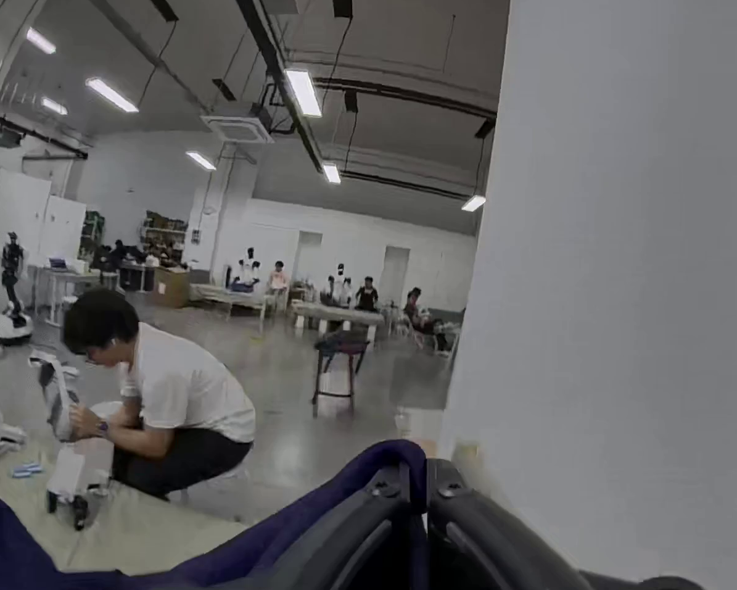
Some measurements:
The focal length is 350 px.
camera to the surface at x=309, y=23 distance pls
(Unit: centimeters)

About 479cm.

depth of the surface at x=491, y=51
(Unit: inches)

About 183in.

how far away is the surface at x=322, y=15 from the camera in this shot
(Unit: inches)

About 179in.

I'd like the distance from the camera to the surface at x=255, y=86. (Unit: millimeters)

About 6950mm.

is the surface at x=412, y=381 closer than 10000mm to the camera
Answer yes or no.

Yes.

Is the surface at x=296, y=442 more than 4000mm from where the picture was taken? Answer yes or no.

No.

